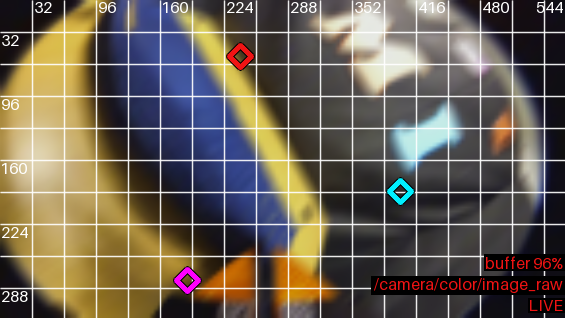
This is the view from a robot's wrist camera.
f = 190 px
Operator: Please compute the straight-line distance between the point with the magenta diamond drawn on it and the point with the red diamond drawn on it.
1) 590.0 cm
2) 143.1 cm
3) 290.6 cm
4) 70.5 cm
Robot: 4
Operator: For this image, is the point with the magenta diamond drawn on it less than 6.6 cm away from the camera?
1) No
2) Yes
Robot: 1
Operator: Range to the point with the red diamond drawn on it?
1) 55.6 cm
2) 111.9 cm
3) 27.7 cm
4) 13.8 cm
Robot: 1
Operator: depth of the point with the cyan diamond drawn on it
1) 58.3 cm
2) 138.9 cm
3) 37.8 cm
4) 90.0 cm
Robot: 1
